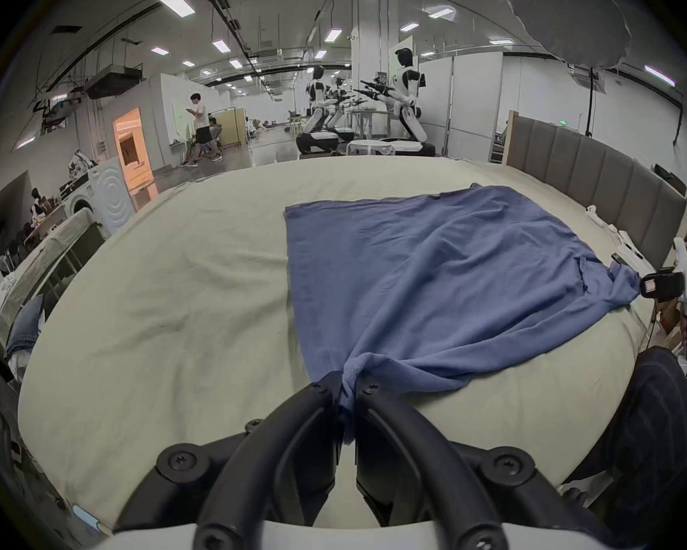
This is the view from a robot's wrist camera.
Q1. distance from camera to the spot at pixel (406, 155)? Don't use digits.
A1. Two hundred twenty-nine centimetres

Q2. whether the spot at pixel (371, 145) is farther from the viewer than the spot at pixel (412, 219)
True or false?
A2. True

Q3. Work out how far the spot at pixel (406, 155) is from the spot at pixel (412, 219). Don't use digits.
A3. Two hundred thirty-eight centimetres

Q4. Need the farther of the spot at pixel (499, 241) and the spot at pixel (442, 411) from the camera.
A4. The spot at pixel (499, 241)

Q5. Tell me how far into the scene the spot at pixel (528, 254) sits, measured from the camera. Don't use digits.
A5. Thirty centimetres

Q6. How far does the spot at pixel (305, 203) lie from the point of view of this shot? Don't use digits.
A6. Forty-six centimetres

